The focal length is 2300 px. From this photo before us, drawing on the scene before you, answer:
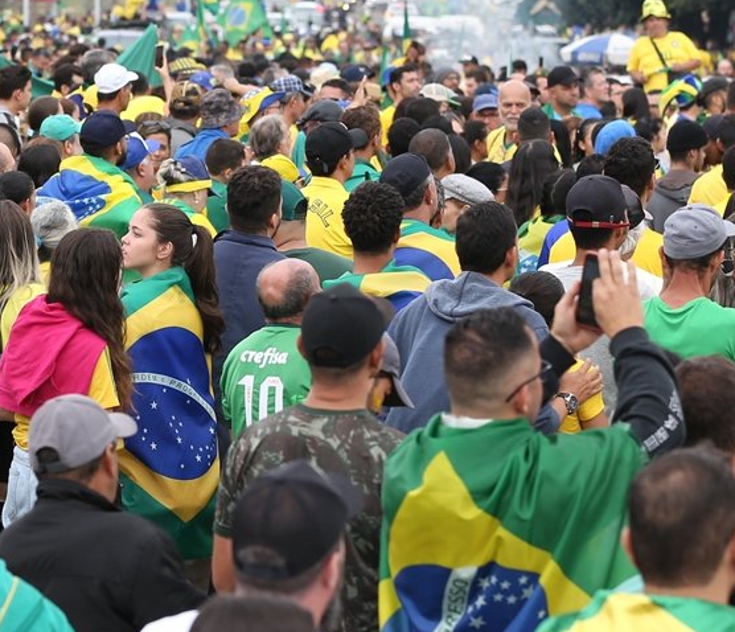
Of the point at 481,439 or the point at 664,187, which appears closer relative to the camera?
the point at 481,439

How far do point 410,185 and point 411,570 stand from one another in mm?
4124

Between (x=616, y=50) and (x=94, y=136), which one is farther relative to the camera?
(x=616, y=50)

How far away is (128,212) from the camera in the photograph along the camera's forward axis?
32.5ft

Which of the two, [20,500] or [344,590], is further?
[20,500]

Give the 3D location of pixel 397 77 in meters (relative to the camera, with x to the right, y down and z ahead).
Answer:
(0.24, -1.92, 18.54)

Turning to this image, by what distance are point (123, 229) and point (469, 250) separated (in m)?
3.12

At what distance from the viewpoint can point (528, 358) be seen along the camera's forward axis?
490cm

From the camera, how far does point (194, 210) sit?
1000 centimetres

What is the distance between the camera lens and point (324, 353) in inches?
219

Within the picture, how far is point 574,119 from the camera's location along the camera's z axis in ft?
45.2

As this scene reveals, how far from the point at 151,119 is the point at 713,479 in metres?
9.56

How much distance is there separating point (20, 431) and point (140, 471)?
451mm

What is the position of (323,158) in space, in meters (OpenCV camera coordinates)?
(-0.19, -0.67, 9.80)

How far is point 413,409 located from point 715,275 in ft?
5.17

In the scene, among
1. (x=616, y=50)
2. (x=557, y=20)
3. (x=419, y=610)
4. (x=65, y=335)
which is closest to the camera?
(x=419, y=610)

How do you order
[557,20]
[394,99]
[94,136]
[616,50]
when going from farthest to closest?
[557,20] > [616,50] > [394,99] > [94,136]

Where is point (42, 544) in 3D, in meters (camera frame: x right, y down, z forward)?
(-0.73, 0.52, 5.18)

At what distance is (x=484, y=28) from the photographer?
69.2 meters

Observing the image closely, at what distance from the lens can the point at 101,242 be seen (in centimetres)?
718

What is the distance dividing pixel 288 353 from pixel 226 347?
5.53 ft

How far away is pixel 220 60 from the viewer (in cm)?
2360

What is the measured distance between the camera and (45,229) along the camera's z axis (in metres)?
9.05
